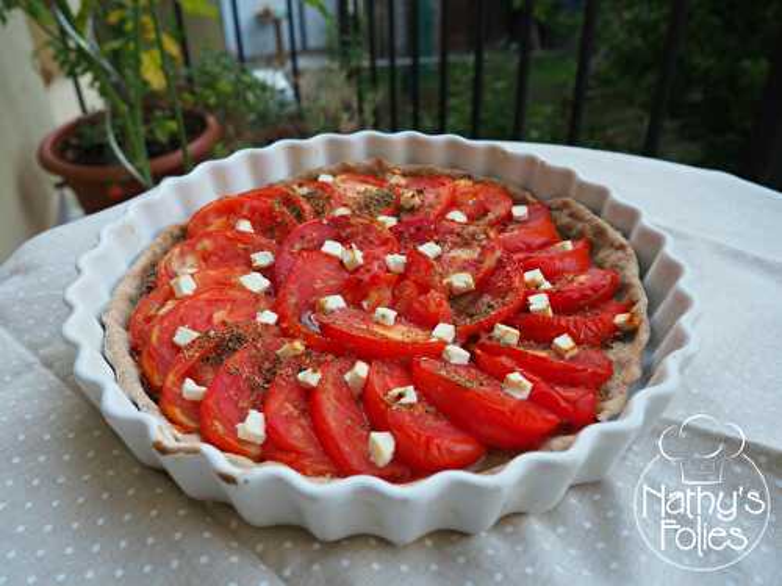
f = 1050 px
Teleop here, how wide is the sliced tomato @ (482, 405) so I can set the jaws (inches)? Number only. 1.0
What's your best estimate of how long the tomato tart is (inches)? Number only. 9.9
Based on this photo, what's the distance between the sliced tomato @ (482, 405) and the tomato tart @ (380, 321) (inches)? Number only. 3.0
Need to know how long the white ceramic tart dish is before moving on. I need it in inches. Number only. 10.0
How long does the sliced tomato @ (482, 405) measure from end to end (inches)? Number only. 2.5
